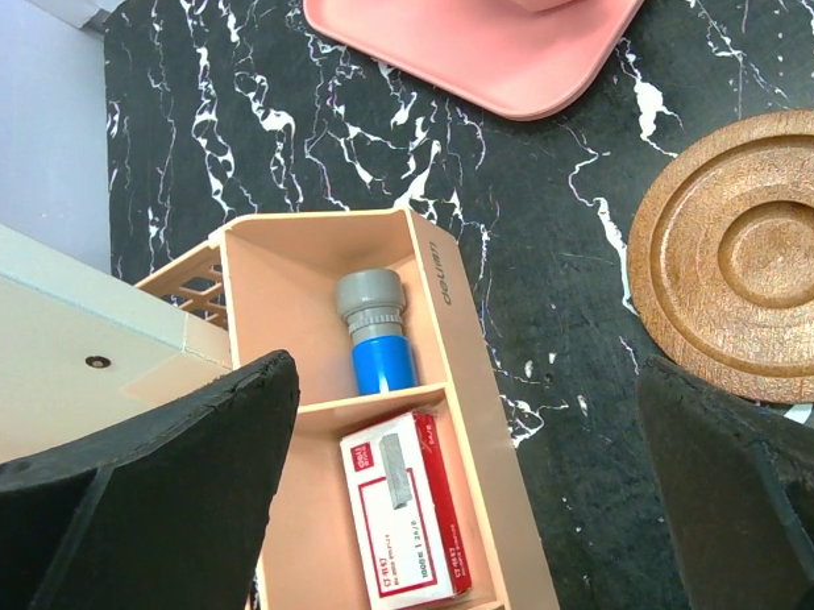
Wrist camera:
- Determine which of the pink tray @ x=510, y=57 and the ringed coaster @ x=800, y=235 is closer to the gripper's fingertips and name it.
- the ringed coaster
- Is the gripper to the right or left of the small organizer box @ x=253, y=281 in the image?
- right
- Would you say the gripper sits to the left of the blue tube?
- no
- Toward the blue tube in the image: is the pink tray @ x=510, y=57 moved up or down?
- down
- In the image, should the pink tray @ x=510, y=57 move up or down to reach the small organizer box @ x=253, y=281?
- down
